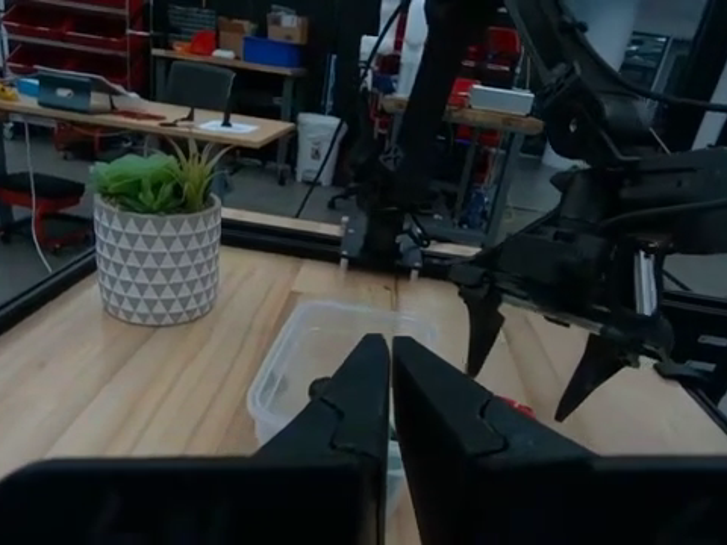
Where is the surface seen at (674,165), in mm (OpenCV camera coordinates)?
(229, -78, 367)

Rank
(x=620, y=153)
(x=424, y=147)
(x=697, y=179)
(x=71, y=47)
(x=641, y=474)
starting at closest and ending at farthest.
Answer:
(x=641, y=474) < (x=697, y=179) < (x=620, y=153) < (x=424, y=147) < (x=71, y=47)

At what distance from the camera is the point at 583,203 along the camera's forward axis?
0.407 m

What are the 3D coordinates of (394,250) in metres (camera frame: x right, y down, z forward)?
(0.047, -0.034, 0.764)

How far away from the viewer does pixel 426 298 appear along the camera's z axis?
27.73 inches

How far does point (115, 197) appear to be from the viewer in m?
0.501

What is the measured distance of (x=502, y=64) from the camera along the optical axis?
3.648m

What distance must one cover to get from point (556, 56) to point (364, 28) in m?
4.617

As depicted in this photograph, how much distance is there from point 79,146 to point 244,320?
4085 mm

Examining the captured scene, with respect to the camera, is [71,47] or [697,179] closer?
[697,179]

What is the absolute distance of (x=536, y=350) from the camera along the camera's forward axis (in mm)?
614

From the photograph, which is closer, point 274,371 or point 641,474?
point 641,474

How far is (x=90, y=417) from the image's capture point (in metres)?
0.392

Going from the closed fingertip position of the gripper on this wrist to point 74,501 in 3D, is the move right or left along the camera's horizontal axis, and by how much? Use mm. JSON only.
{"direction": "left", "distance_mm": 27}

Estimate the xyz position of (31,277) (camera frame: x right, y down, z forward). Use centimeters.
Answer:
(-165.4, 2.7, 236.0)

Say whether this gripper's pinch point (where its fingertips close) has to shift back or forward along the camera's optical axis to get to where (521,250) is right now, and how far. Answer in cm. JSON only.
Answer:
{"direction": "forward", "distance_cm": 27.9}

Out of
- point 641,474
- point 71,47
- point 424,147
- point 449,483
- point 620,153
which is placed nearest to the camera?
point 641,474

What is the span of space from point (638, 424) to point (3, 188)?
10.422ft

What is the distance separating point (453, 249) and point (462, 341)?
31.0cm

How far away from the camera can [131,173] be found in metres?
0.498

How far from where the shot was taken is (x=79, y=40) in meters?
4.423

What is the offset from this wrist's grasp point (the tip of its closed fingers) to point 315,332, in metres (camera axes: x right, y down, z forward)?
(-0.051, 0.036, 0.346)

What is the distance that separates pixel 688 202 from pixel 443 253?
0.489 metres

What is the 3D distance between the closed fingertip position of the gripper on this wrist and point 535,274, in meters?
0.299

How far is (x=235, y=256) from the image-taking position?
0.741 m

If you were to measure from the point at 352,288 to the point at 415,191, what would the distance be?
16.6cm

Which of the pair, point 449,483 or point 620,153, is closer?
point 449,483
